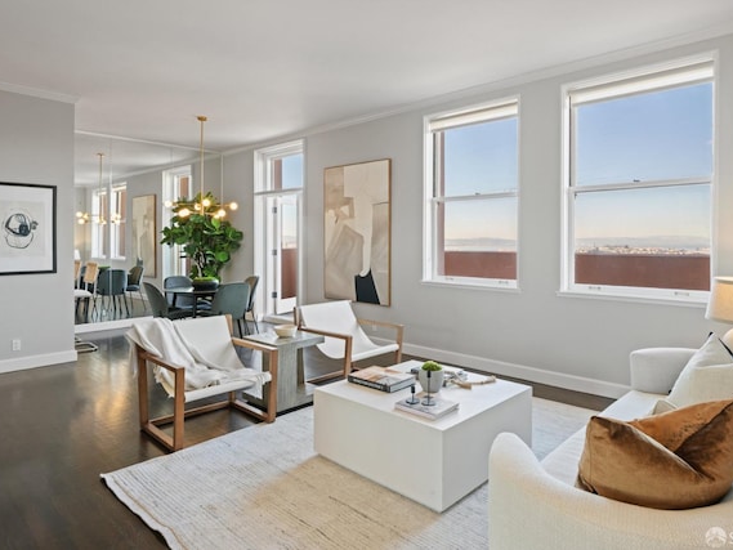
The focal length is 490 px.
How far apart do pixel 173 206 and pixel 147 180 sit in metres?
0.51

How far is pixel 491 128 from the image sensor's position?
4971mm

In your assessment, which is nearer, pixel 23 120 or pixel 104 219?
pixel 23 120

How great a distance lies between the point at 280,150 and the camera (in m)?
7.37

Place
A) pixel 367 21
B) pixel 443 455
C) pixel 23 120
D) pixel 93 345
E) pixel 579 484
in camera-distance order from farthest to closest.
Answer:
pixel 93 345, pixel 23 120, pixel 367 21, pixel 443 455, pixel 579 484

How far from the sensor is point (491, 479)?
148 cm

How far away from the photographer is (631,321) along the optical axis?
13.1 feet

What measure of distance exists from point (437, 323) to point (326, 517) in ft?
10.7

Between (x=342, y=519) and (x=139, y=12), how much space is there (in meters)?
3.39

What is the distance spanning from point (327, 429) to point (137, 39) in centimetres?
322

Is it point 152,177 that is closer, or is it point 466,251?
point 466,251

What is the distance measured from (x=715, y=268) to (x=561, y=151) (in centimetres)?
154

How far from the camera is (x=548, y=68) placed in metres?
4.33

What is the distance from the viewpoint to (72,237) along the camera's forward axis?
5.40 m

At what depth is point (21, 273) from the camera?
5.08m

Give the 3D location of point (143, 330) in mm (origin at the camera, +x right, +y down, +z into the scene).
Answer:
(-1533, 382, 3450)

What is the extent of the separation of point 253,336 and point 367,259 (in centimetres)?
236

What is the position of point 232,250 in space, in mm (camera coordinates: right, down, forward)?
(-2159, -395, 8048)

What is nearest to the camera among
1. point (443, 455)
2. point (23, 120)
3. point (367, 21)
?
point (443, 455)

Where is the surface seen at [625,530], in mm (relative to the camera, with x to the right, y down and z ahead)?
(612, 603, 1152)

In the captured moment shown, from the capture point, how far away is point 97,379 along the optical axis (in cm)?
469

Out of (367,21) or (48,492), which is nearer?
(48,492)

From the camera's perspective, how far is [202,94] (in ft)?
17.0
